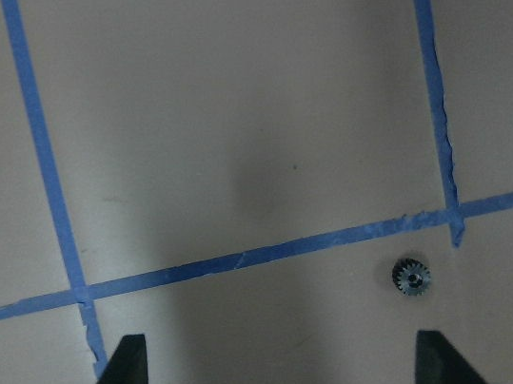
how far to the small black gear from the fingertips 15 cm
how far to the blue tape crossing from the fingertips 17 cm
